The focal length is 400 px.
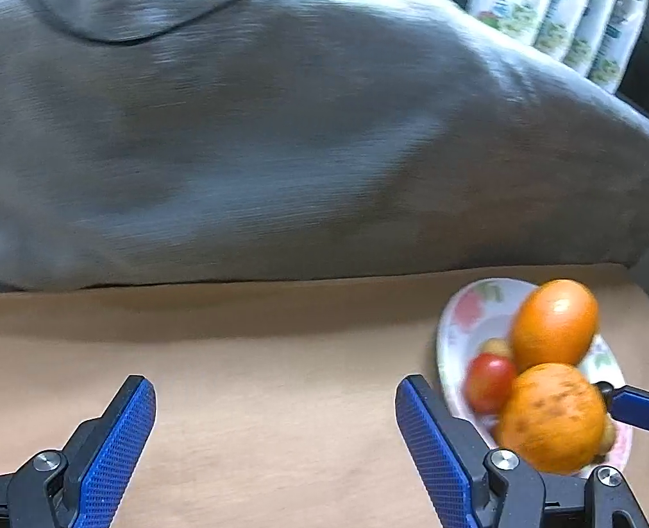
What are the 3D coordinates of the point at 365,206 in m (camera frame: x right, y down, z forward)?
(0.022, -0.030, 0.208)

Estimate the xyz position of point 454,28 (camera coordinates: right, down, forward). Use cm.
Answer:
(7.2, -12.3, 17.4)

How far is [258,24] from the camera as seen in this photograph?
14.8 cm

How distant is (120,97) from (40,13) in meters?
0.06

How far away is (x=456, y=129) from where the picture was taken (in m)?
0.20

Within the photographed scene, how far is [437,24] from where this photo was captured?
171 millimetres

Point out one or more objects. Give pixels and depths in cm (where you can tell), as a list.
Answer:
- big grey blanket-covered cushion [188,120]: 16.1 cm
- black cable [118,42]

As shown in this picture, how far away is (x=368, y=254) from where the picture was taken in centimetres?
23.9

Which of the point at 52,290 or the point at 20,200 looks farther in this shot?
the point at 52,290

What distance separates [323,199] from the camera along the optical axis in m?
0.20

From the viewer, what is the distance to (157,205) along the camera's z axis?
0.573ft

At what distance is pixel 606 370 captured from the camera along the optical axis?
25.1cm

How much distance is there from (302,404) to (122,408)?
5.22 inches

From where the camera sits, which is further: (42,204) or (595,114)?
(595,114)

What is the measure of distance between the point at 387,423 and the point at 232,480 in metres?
0.09

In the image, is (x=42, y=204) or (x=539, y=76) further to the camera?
(x=539, y=76)

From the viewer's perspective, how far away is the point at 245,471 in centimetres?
17.3

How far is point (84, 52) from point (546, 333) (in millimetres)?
295
